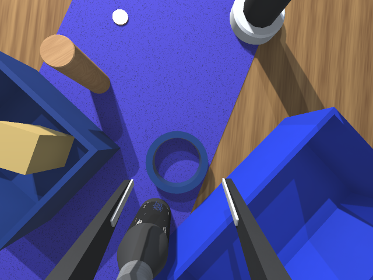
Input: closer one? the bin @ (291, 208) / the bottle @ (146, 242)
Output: the bottle
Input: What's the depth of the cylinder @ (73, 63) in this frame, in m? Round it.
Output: I'd say 0.17 m.
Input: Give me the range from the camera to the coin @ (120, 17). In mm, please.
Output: About 253 mm.
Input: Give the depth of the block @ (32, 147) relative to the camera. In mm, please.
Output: About 180 mm from the camera.
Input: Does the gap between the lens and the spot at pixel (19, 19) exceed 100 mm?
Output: Yes.
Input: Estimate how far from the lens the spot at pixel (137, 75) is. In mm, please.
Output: 255 mm or so.
